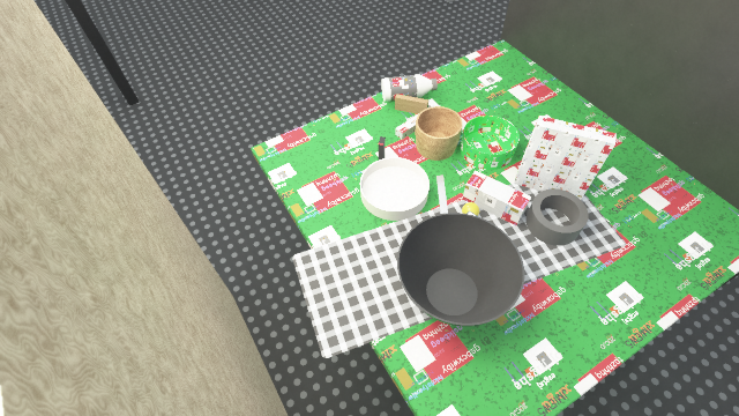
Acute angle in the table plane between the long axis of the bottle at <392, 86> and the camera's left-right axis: 8°
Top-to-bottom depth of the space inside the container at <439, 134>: 2.8 inches
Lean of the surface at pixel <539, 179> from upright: 0°
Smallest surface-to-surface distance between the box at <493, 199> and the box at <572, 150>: 2.3 inches
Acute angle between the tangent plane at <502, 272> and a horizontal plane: 63°
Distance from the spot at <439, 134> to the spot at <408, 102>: 4.6 inches
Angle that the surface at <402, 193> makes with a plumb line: 90°
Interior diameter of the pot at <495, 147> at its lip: 4.8 inches
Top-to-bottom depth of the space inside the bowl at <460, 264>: 4.2 inches
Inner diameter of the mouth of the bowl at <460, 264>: 8.1 inches
